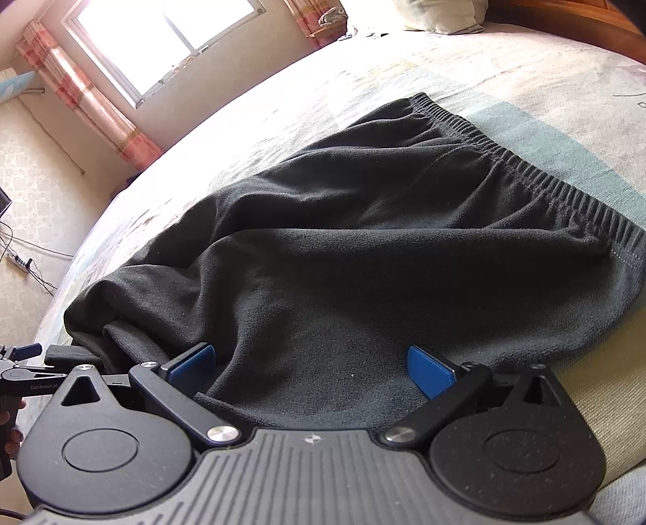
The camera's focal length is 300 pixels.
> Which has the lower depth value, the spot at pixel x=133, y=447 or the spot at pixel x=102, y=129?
The spot at pixel x=133, y=447, it seems.
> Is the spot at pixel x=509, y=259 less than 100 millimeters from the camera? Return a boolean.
false
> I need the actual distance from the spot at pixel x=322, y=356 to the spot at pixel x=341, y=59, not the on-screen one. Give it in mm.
~832 millimeters
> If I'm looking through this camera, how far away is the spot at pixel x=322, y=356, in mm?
It's roughly 174 millimeters from the lens.
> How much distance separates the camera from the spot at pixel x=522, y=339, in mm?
I'd say 117 millimeters.
